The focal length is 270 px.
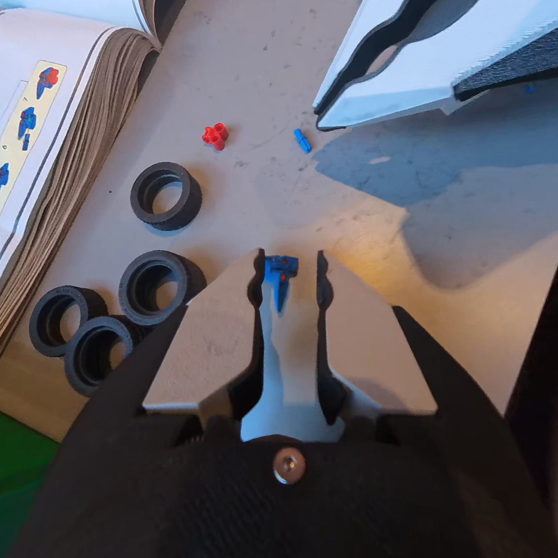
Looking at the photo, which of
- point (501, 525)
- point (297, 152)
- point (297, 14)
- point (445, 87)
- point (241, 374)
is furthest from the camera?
point (297, 14)

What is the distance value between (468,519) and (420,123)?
18.4cm

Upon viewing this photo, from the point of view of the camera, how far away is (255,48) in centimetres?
19.7

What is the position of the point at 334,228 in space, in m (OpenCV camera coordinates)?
(0.033, -0.030, 0.157)

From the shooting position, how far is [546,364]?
176 millimetres

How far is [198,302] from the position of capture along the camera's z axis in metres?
0.096

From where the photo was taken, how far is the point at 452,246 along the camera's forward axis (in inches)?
5.50

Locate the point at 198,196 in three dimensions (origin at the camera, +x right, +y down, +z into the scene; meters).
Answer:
(-0.052, -0.053, 0.176)

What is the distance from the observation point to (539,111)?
0.143 meters

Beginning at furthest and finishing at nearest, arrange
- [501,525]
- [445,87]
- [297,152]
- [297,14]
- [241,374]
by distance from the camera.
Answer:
1. [297,14]
2. [297,152]
3. [445,87]
4. [241,374]
5. [501,525]

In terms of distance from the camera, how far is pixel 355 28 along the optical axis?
11.1 cm

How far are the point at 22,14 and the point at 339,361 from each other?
0.338m

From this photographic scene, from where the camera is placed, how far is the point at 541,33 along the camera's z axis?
0.076m

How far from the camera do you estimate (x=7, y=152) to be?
7.33 inches

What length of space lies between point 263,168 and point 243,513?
6.74 inches

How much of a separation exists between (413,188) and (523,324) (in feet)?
0.292

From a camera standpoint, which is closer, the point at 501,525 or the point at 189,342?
the point at 501,525

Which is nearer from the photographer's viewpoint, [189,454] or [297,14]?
[189,454]

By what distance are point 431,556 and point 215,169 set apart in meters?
0.196

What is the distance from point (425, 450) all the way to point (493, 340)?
10.5 cm

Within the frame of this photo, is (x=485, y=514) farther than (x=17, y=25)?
No

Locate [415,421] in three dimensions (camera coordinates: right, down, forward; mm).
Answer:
(31, 32, 60)

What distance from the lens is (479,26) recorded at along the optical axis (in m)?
0.085
